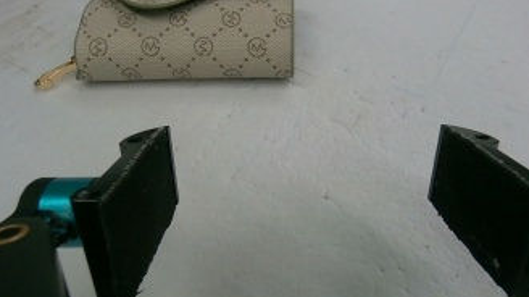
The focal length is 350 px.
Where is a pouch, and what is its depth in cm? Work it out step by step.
Pixel: (189, 29)
Endpoints: (77, 33), (293, 23)
Span in the image = sqrt((293 - 77)**2 + (33 - 23)**2) = 216 px
Actual span ~ 9.9 cm
Distance from the camera = focal length * actual span / span in the image = 350 * 9.9 / 216 = 16.0 cm
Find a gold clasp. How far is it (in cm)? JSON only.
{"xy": [55, 73], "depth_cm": 17.2}
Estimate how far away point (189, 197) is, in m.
0.14
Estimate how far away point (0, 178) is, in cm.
14.3
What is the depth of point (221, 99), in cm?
16.5
